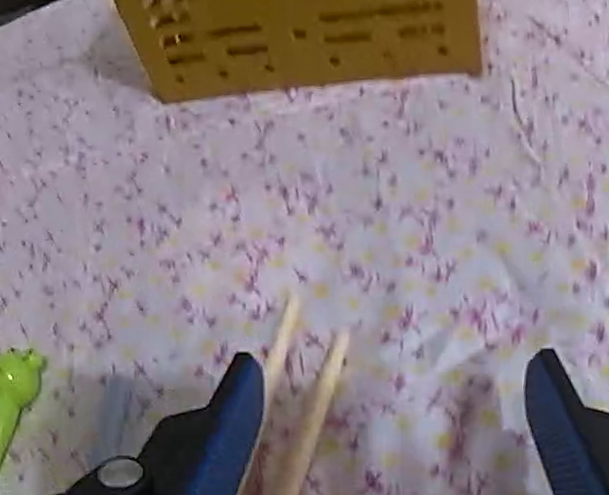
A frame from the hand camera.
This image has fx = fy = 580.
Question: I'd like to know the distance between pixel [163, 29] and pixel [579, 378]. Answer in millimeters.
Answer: 209

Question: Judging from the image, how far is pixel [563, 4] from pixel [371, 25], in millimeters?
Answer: 101

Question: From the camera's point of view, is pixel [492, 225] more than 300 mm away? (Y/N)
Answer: N.

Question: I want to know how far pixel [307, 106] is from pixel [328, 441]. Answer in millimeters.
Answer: 140

